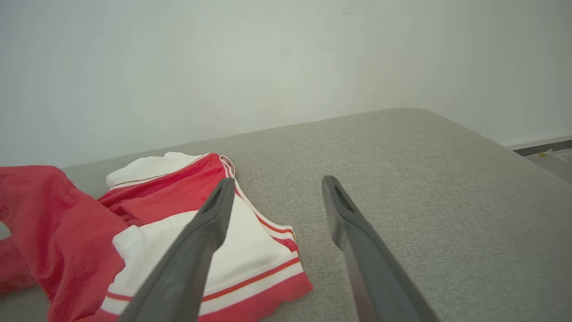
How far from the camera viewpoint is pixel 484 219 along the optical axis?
201mm

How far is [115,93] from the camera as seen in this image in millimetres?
586

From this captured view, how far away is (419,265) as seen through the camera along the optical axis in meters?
0.178

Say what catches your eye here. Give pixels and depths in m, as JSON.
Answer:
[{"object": "garment", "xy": [178, 201], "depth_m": 0.261}]

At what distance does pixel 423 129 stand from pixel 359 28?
0.350 meters

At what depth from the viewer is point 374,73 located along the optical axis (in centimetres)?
59.8

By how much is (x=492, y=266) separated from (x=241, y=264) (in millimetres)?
202

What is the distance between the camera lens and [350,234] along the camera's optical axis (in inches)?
3.13

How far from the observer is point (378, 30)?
0.546m

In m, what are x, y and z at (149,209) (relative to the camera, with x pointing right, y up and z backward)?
(-0.155, -0.034, -0.241)

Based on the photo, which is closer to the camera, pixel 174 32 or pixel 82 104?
pixel 174 32

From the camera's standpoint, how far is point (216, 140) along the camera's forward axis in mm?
466

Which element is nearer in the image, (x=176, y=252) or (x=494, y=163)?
(x=176, y=252)

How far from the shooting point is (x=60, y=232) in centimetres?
19.8

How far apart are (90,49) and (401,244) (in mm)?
795

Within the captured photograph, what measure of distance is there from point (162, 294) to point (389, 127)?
41.3cm

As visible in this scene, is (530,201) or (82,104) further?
(82,104)

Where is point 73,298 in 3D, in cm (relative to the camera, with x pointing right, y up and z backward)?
(-18.2, -10.2, -17.4)
